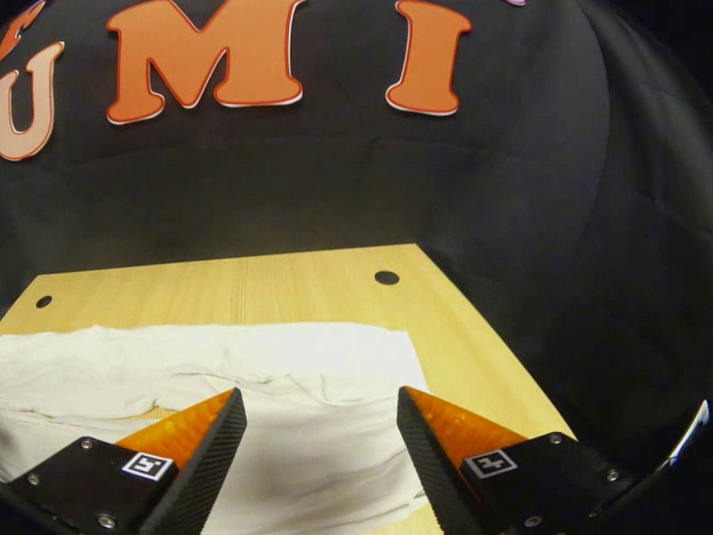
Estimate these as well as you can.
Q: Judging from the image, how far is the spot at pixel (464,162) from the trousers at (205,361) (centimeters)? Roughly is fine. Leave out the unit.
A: 71
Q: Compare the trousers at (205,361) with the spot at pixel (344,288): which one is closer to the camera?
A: trousers at (205,361)
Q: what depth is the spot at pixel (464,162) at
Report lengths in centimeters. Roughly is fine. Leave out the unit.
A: 64
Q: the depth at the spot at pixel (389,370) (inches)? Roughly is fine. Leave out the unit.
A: 16
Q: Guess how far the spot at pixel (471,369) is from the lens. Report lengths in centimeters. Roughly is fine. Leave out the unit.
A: 43
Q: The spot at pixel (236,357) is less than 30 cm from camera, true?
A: no
